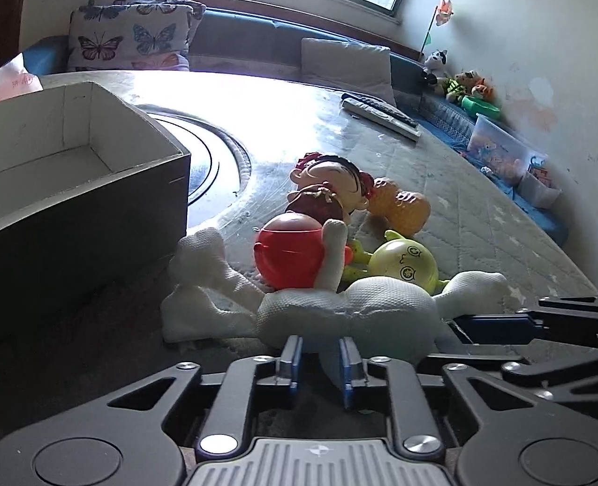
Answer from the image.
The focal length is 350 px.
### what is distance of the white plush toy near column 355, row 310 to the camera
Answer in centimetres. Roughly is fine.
17

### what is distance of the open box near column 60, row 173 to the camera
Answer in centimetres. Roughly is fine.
25

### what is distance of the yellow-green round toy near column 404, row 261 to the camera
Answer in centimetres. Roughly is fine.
22

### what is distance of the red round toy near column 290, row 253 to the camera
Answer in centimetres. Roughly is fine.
20

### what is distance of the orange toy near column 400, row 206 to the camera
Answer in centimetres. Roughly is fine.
30

